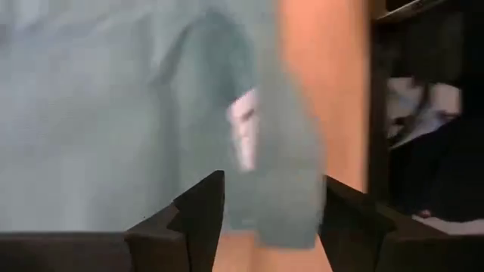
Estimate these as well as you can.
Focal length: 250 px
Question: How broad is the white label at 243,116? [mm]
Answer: 14

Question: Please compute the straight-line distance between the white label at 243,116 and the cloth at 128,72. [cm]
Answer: 6.2

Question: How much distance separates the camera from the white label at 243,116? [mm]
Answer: 138

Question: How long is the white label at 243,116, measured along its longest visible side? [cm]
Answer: 4.2

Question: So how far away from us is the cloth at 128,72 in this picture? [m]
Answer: 0.116

